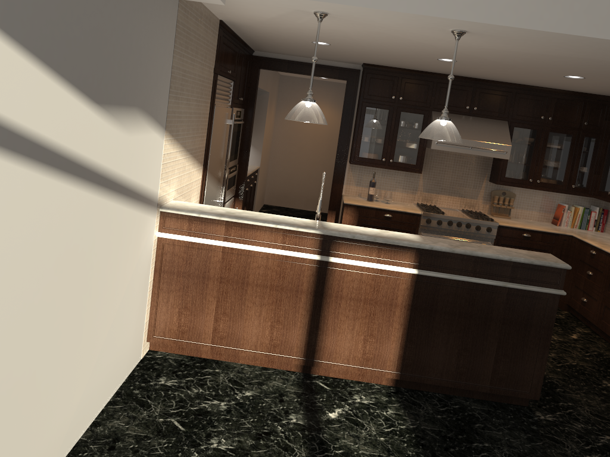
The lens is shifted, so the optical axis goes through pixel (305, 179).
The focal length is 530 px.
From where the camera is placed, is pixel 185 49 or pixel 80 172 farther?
pixel 185 49

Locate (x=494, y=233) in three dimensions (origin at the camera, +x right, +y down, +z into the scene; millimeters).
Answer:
(2256, 651, 6254)

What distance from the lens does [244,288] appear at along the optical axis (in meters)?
3.72

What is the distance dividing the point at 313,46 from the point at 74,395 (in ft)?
13.3

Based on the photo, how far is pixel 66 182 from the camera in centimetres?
225

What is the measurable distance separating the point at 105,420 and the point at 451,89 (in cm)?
517

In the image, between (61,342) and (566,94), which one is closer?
(61,342)

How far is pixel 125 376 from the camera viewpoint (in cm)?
342

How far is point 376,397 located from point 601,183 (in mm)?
4389

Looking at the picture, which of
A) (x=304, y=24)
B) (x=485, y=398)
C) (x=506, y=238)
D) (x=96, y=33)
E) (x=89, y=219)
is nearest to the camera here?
(x=96, y=33)

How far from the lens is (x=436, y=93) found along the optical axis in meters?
6.45

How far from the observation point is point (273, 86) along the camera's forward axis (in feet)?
30.6

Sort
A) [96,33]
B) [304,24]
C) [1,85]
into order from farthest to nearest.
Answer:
[304,24] → [96,33] → [1,85]

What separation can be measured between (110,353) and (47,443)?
2.28 feet

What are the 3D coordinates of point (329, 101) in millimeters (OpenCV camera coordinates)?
(485, -1519, 10307)

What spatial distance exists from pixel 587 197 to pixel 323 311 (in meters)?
4.74

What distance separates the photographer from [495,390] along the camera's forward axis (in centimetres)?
371

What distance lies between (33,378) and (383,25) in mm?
3133

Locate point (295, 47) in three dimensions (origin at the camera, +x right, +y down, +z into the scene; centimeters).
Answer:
(-11, -146, 584)

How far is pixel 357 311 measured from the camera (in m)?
3.70

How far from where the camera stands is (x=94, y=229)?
261 cm

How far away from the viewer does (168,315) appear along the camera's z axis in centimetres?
376
